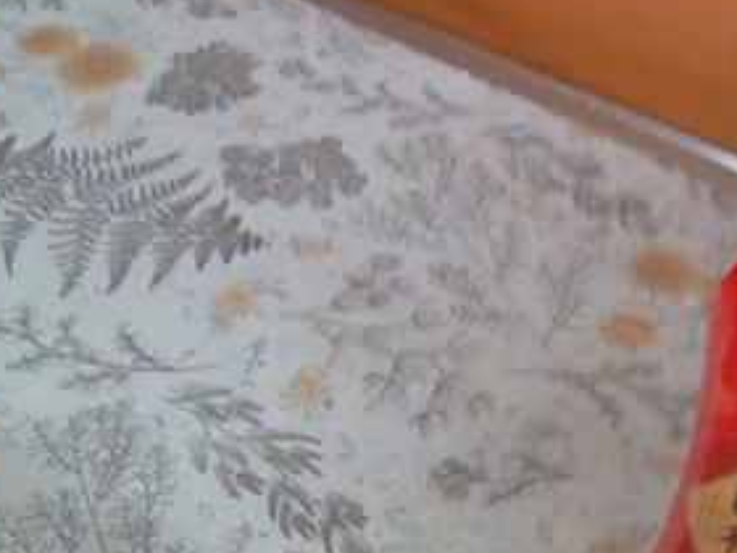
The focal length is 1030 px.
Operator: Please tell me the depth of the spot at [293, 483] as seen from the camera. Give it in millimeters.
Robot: 381 mm.
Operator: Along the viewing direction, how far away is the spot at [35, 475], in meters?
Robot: 0.394 m.
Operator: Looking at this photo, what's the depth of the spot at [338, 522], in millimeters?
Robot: 367 mm.
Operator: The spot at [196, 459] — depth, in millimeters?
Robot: 392 mm.
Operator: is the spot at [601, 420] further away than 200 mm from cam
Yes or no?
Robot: Yes.
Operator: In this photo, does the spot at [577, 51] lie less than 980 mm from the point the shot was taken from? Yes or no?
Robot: Yes.
